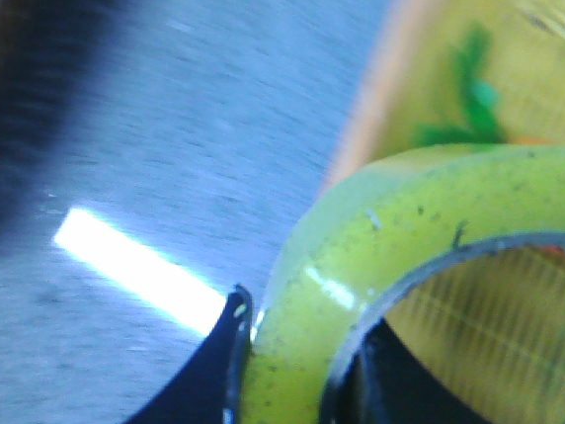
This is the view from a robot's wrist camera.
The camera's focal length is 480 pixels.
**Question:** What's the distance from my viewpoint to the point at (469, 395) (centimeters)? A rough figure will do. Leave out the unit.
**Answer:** 24

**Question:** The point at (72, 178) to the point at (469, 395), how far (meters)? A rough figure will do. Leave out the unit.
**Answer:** 0.23

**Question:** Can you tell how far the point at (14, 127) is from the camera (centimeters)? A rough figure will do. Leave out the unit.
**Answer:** 27

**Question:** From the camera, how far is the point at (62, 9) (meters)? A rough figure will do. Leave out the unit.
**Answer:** 0.27

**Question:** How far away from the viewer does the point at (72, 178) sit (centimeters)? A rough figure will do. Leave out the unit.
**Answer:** 27

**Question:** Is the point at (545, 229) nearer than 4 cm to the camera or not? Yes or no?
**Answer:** No.

